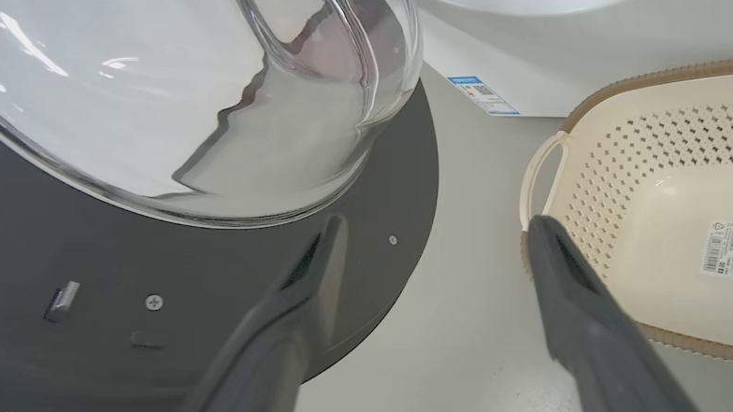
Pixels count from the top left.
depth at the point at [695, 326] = 40 centimeters
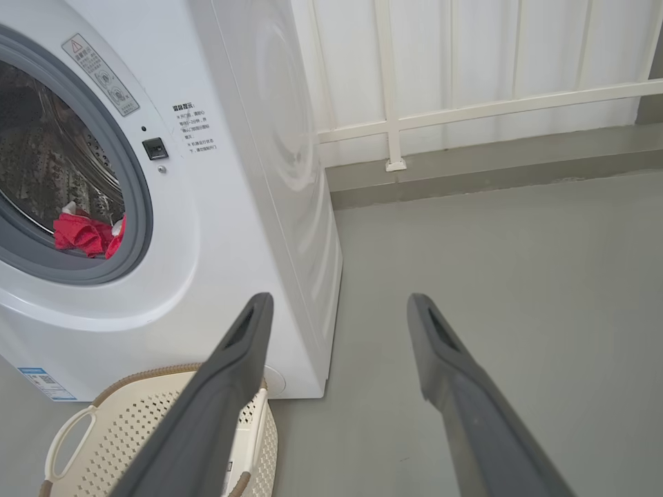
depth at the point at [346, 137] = 110 centimeters
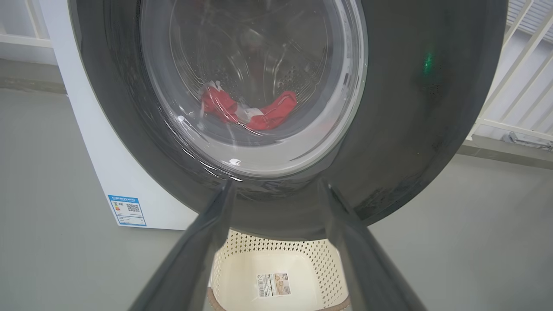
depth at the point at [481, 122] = 115 centimeters
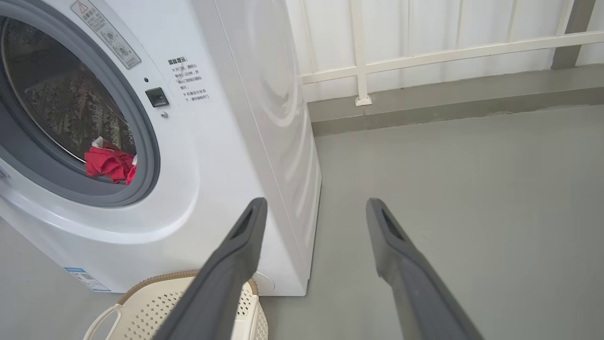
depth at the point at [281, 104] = 46 centimeters
